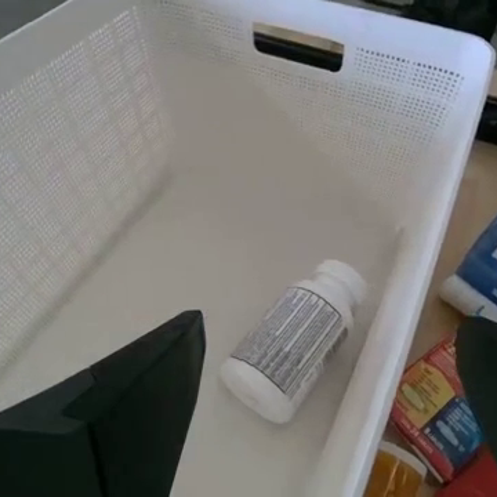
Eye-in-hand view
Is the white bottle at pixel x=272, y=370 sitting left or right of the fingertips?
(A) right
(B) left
(B) left
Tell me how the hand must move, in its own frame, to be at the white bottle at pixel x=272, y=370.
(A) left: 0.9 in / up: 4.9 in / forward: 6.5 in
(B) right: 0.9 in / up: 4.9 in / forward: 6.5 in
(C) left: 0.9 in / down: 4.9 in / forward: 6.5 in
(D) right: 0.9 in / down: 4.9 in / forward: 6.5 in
(C) left: 0.9 in / down: 4.9 in / forward: 6.5 in
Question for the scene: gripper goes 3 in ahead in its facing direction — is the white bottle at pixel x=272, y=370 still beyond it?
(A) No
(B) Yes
(B) Yes
